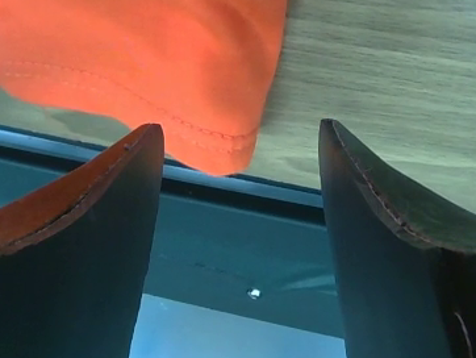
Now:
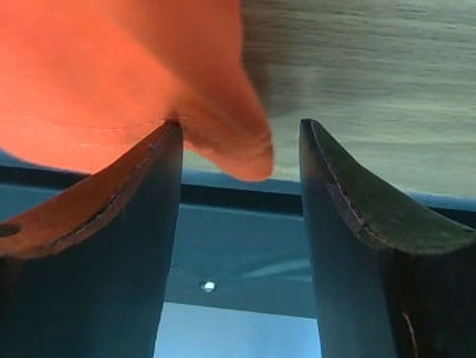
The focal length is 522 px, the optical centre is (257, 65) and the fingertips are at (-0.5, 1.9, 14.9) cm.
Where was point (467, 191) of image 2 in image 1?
out of view
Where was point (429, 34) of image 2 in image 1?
[464, 72]
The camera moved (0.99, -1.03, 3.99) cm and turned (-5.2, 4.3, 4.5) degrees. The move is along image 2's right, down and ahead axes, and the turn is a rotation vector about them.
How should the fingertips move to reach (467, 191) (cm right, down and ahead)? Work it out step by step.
In image 1: out of view, so can't triangulate
Depth by eye ~ 18.6 cm
Right of the camera = (x - centre x) * depth / focal length = (467 - 257) * 18.6 / 522 = 7.5 cm
Down from the camera = (y - centre y) * depth / focal length = (191 - 65) * 18.6 / 522 = 4.5 cm
Offset = (right, down, depth) - fingertips = (7.5, 4.5, 18.6) - (-0.5, 1.9, 14.9) = (8.0, 2.6, 3.7) cm
Between the fingers? no
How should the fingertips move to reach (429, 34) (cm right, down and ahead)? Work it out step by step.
In image 1: (464, 72)
Lens distortion: small
With the camera's turn undone = (464, 72) rotated by (5.2, -4.3, -4.5) degrees = (419, 11)
Parallax in y = 11 - 34 = -23 px
Pixels from centre = 11 - 65 = -54 px
Depth = (focal length * move down - pixels from centre * move ahead) / parallax = (522 * (-1.03) - (-54) * 3.99) / (-23) = (-537.66 - (-215.46)) / (-23) = -322.2 / (-23) = 14.0 cm
Right of the camera = (x - centre x) * depth / focal length = (429 - 257) * 14.0 / 522 = 4.6 cm
Down from the camera = (y - centre y) * depth / focal length = (34 - 65) * 14.0 / 522 = -0.8 cm
Offset = (right, down, depth) - fingertips = (4.6, -0.8, 14.0) - (-0.5, 1.9, 14.9) = (5.1, -2.7, -0.9) cm
Between the fingers? no
